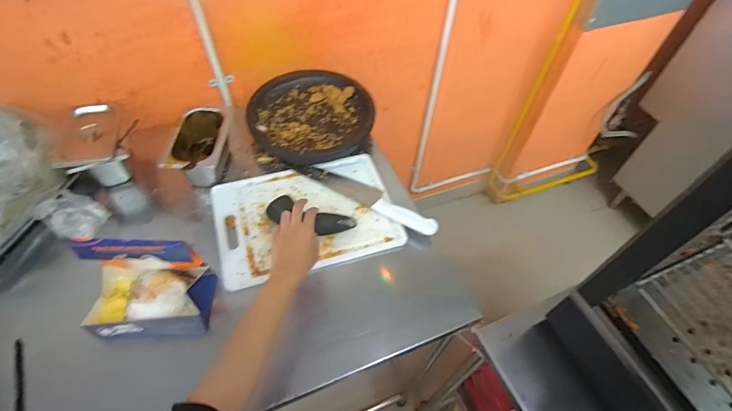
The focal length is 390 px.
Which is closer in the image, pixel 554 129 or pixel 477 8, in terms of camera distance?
pixel 477 8

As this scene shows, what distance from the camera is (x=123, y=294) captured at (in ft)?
2.175

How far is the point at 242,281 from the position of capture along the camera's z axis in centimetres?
69.5

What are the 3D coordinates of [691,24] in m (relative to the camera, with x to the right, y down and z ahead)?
(1.111, -0.618, 1.350)

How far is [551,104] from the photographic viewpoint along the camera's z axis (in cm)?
144.3

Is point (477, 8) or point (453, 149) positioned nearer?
point (477, 8)

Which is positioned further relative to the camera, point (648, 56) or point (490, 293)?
point (490, 293)

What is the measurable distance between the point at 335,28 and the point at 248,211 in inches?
20.61

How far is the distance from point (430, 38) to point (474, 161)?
2.117 ft

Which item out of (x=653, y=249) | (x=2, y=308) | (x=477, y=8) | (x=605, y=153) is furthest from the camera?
(x=605, y=153)

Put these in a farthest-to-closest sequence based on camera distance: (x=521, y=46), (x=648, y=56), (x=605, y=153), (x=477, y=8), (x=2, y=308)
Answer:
(x=605, y=153), (x=648, y=56), (x=521, y=46), (x=477, y=8), (x=2, y=308)

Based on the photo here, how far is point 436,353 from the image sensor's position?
1.337 m

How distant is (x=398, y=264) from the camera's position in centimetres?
198.3

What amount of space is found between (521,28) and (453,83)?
24.6cm

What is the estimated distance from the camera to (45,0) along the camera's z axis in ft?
2.356

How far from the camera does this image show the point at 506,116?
1464 mm

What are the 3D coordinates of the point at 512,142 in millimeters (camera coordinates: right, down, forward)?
(589, -255, 1577)

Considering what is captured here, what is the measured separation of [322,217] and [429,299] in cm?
135.0

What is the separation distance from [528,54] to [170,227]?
3.805 ft

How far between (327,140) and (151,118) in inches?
18.15

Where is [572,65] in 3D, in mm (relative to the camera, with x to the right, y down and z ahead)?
(688, -466, 1314)

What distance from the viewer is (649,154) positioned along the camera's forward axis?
158.9 centimetres

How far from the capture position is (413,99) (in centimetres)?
127.2
